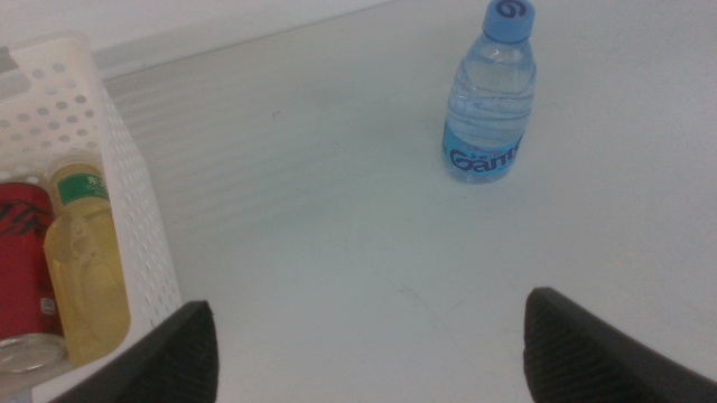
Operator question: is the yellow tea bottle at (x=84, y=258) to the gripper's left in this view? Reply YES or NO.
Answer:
YES
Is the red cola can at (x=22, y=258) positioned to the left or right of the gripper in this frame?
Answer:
Left.
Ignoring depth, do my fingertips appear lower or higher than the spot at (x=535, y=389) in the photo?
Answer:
The fingertips are higher in the photo.
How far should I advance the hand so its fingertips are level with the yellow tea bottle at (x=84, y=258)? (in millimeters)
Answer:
Close to 209 mm.
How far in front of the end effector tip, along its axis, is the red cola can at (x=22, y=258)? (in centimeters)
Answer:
Still 21.1 cm.
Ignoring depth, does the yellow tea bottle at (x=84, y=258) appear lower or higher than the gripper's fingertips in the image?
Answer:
The yellow tea bottle at (x=84, y=258) is higher in the image.
